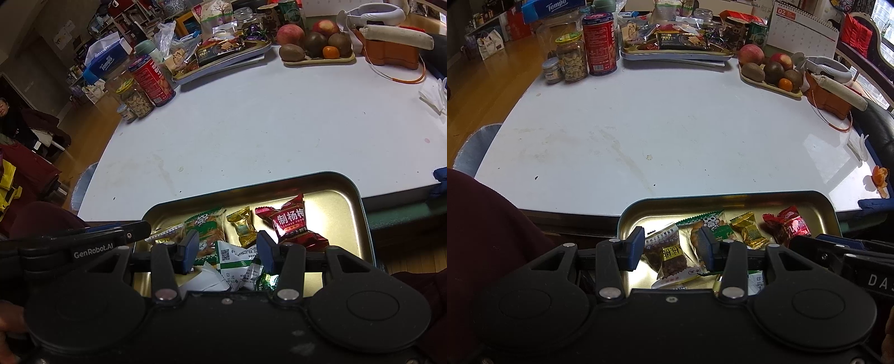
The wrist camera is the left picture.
Operator: In this picture, how far from the camera is the red packet at (290, 224) in centimeters?
Robot: 20.7 cm
Operator: Find the real distance, not the image one, between the white-and-green packet at (235, 261) and the red packet at (290, 224). Measure in centimeters.
Robot: 7.1 cm
Operator: Need the camera-distance difference: pixel (197, 97) minus pixel (293, 262). Measure in centimeters.
Robot: 44.3 cm
Operator: Is it more than 20 cm from the camera to pixel (206, 97)?
Robot: Yes
